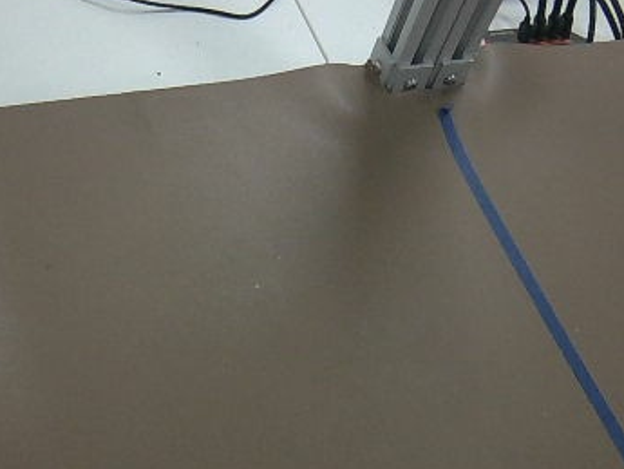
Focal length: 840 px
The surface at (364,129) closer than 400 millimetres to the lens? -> No.
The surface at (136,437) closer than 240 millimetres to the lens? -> No.
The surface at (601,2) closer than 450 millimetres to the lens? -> No.
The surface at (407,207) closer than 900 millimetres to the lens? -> Yes.
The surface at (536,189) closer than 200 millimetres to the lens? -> No.
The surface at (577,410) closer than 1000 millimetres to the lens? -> Yes.
